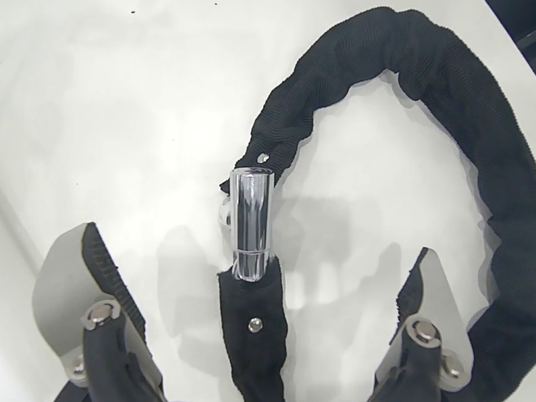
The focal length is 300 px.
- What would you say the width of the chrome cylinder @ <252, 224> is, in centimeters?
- 1.8 cm
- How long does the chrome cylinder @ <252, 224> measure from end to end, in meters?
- 0.050 m
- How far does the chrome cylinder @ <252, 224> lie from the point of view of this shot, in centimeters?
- 12.6 cm
